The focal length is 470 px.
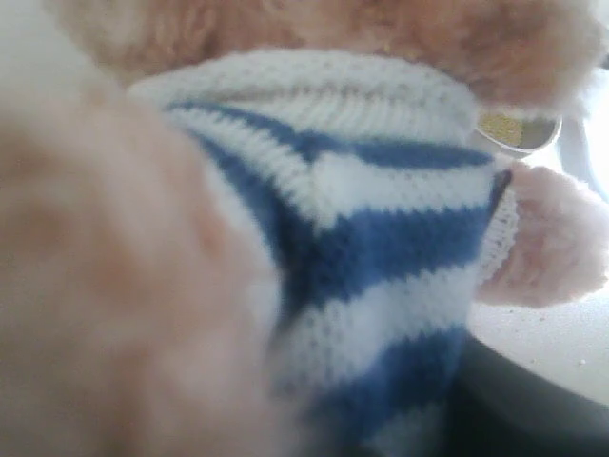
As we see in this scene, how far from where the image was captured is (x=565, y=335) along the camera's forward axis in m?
0.309

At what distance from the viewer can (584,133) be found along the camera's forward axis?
43.4 centimetres

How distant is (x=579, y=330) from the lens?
0.318 metres

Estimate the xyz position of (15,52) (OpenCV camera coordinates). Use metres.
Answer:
(-0.122, -0.066, 0.202)

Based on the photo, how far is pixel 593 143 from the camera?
436 millimetres

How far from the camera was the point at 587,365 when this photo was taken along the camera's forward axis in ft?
1.013

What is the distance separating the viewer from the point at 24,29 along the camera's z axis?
207 millimetres

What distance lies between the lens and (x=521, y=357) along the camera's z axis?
0.283 meters

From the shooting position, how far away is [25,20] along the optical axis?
20.9 cm

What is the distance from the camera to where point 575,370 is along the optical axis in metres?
0.301
